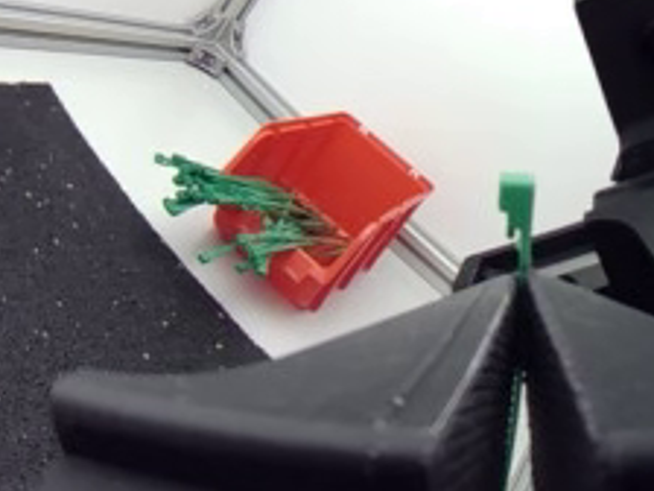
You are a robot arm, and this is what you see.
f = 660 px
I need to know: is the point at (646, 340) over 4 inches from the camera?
Nope

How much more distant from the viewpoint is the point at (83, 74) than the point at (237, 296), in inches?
5 inches

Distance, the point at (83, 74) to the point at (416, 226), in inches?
19 inches

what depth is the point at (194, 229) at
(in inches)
26 inches

